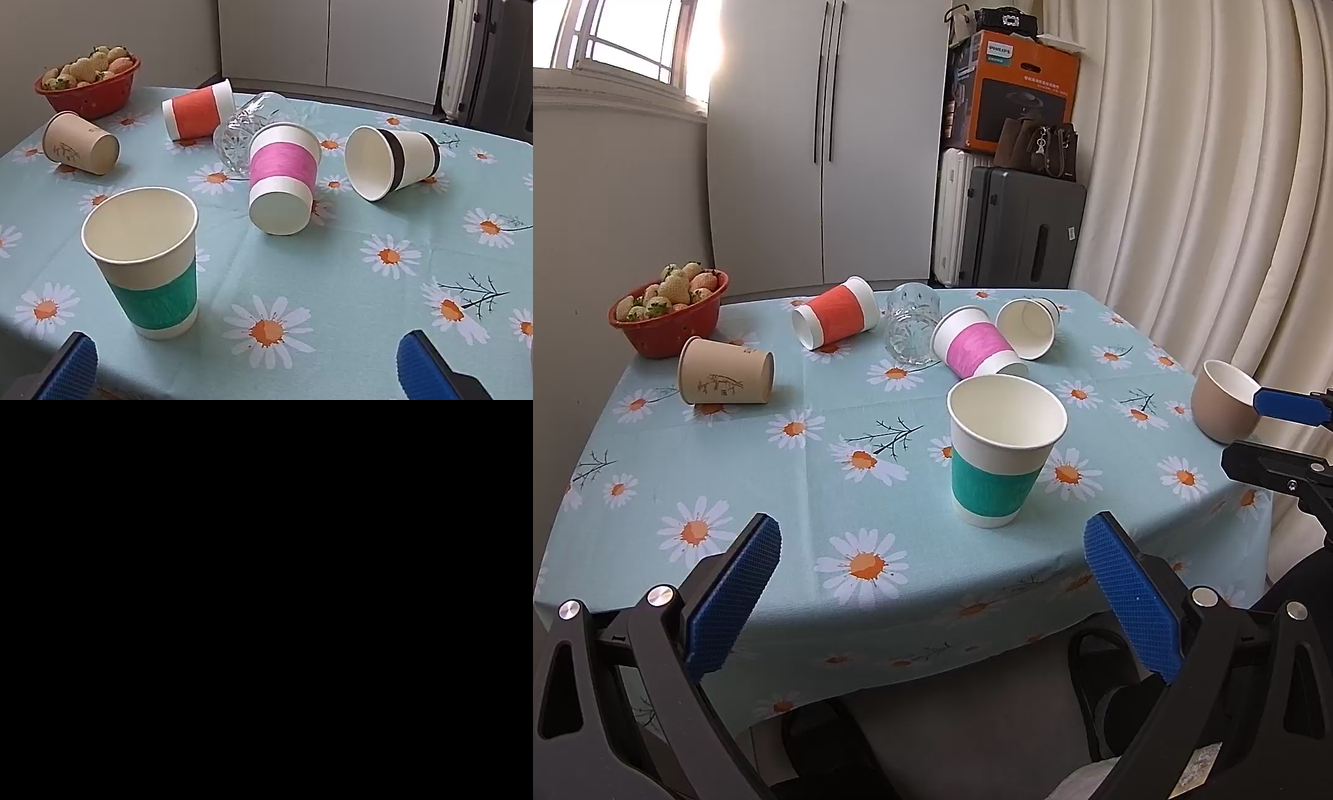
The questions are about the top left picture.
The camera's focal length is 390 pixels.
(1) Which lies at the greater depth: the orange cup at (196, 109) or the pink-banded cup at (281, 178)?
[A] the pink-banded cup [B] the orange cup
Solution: B
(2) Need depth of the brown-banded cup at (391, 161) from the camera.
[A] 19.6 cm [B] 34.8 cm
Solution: B
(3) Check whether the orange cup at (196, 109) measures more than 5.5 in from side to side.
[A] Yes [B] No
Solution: B
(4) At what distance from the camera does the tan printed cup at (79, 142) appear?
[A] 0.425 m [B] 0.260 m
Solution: A
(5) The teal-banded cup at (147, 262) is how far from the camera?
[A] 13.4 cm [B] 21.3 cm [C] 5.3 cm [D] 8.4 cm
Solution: B
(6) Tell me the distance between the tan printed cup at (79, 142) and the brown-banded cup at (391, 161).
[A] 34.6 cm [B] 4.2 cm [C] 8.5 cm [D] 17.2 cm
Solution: A
